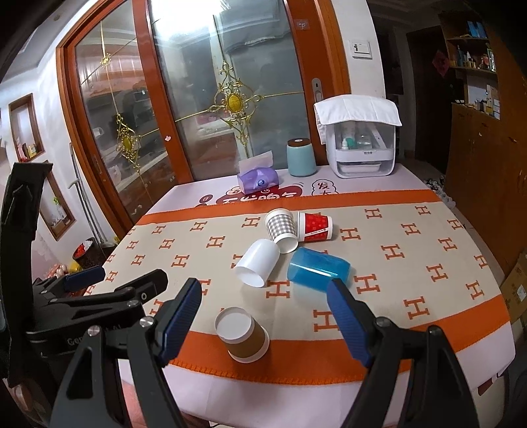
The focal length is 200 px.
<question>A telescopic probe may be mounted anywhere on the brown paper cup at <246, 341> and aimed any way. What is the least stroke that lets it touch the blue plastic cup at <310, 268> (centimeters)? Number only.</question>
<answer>10.7</answer>
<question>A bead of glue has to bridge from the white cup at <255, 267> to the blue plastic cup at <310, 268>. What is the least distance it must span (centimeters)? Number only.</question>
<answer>3.7</answer>
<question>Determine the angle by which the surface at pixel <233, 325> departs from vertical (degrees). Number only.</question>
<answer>86</answer>
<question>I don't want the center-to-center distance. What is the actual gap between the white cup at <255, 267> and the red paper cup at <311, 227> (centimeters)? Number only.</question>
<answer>5.7</answer>
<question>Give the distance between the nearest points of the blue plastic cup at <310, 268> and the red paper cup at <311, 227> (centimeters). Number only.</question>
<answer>7.3</answer>
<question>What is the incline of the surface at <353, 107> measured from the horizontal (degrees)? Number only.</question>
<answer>49</answer>
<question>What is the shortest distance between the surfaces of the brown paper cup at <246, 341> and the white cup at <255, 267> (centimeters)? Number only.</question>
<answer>9.6</answer>
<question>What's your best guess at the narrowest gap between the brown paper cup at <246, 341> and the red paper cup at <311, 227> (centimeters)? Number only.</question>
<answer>21.8</answer>
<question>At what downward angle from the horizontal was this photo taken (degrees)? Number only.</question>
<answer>33</answer>
